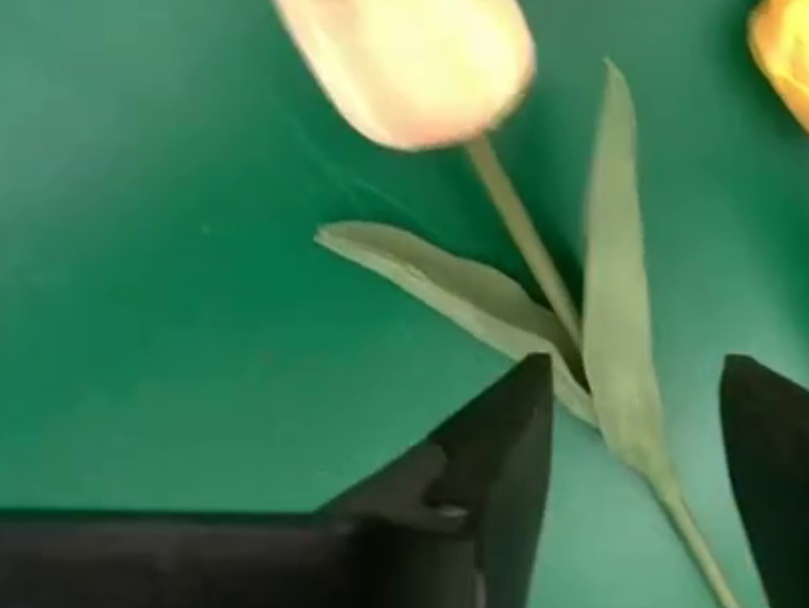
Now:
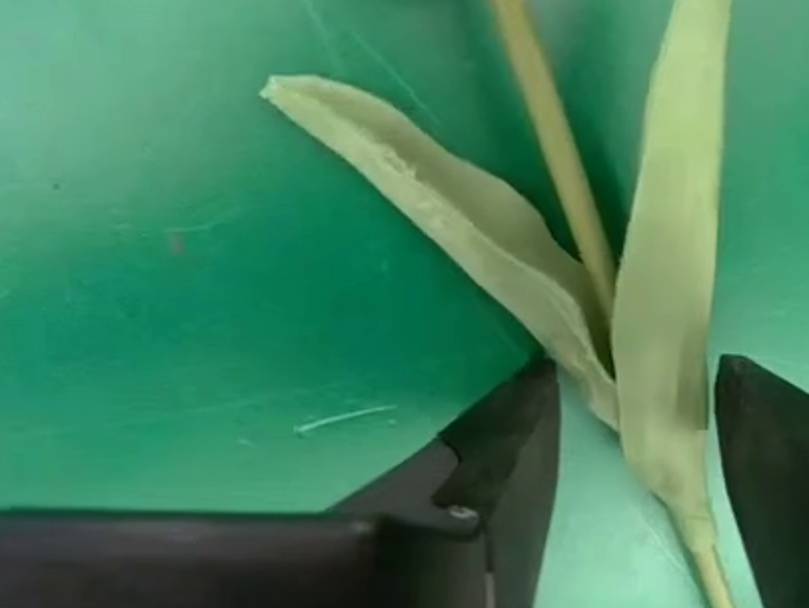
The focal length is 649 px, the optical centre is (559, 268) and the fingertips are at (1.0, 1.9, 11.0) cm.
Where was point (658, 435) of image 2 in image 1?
[629, 428]
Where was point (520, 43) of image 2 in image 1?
[495, 183]
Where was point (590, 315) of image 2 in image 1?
[566, 352]
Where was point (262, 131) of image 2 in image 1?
[314, 261]
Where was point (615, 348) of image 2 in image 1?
[588, 373]
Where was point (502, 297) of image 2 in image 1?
[500, 347]
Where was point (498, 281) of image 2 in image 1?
[498, 339]
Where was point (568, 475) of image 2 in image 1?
[563, 459]
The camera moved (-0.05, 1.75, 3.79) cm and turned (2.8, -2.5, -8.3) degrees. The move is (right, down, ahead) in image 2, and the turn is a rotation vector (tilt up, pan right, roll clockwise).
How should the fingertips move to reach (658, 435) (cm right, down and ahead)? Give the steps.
Same point in image 1: (629, 428)
Lens distortion: small
Without the rotation = (629, 428) rotated by (-2.8, 2.5, 8.3) degrees = (632, 474)
Shift in y = 474 − 435 = 39 px
Pixels from centre = 474 − 268 = 206 px
Depth = (focal length × move down − pixels from centre × move ahead) ÷ shift = (649 × 1.75 − 206 × 3.79) ÷ 39 = (1135.75 − 780.74) ÷ 39 = 355.01 ÷ 39 = 9.1 cm
Right of the camera = (x − centre x) × depth ÷ focal length = (658 − 559) × 9.1 ÷ 649 = 1.4 cm
Down from the camera = (y − centre y) × depth ÷ focal length = (435 − 268) × 9.1 ÷ 649 = 2.3 cm
From the fingertips = (right, down, depth) − fingertips = (1.4, 2.3, 9.1) − (1.0, 1.9, 11.0) = (0.4, 0.4, -1.9) cm
Would the fingertips close on that exact spot? yes
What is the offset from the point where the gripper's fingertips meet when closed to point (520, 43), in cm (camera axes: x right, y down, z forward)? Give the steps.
Same point in image 1: (495, 183)
Lens distortion: small
Without the rotation = (495, 183) rotated by (-2.8, 2.5, 8.3) degrees = (534, 209)
Shift in y = 209 − 43 = 166 px
Pixels from centre = 209 − 268 = -59 px
Depth = (focal length × move down − pixels from centre × move ahead) ÷ shift = (649 × 1.75 − (-59) × 3.79) ÷ 166 = (1135.75 − (-223.61)) ÷ 166 = 1359.36 ÷ 166 = 8.2 cm
Right of the camera = (x − centre x) × depth ÷ focal length = (520 − 559) × 8.2 ÷ 649 = -0.5 cm
Down from the camera = (y − centre y) × depth ÷ focal length = (43 − 268) × 8.2 ÷ 649 = -2.8 cm
From the fingertips = (right, down, depth) − fingertips = (-0.5, -2.8, 8.2) − (1.0, 1.9, 11.0) = (-1.5, -4.7, -2.8) cm
Would the fingertips close on that exact spot? no
